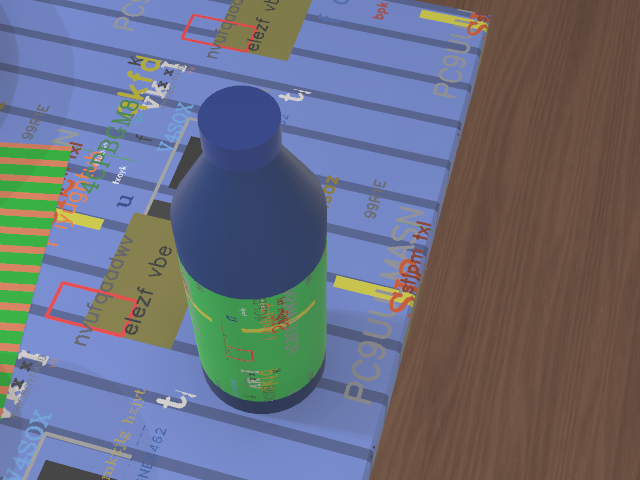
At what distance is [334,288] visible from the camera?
0.552 m

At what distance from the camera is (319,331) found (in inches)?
18.81

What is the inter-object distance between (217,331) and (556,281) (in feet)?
3.875

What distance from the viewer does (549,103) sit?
175.4 centimetres

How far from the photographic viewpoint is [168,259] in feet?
1.844

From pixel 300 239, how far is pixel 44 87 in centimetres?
29.1

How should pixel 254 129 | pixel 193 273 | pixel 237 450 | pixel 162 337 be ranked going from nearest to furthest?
pixel 254 129 → pixel 193 273 → pixel 237 450 → pixel 162 337

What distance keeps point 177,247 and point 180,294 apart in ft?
0.436

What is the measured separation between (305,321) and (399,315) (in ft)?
0.335

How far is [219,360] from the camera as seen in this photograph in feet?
1.557

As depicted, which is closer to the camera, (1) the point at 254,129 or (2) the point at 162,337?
(1) the point at 254,129

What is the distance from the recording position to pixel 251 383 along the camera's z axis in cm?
48.3

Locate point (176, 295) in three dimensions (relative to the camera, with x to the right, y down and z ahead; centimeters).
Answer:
(-7.6, 2.9, 55.0)

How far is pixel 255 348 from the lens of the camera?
454mm

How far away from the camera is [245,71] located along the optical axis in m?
0.637

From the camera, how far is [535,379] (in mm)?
1472

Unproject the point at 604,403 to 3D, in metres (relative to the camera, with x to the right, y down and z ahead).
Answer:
(0.397, 0.228, 1.452)

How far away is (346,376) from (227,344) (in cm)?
9.0

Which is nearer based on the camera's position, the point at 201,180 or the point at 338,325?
the point at 201,180

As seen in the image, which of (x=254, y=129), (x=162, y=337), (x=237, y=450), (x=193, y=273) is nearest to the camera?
(x=254, y=129)

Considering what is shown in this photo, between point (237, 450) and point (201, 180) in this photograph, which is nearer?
point (201, 180)

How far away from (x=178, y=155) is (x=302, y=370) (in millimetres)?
174

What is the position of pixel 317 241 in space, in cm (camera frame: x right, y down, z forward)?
(-0.1, 0.1, 41.3)
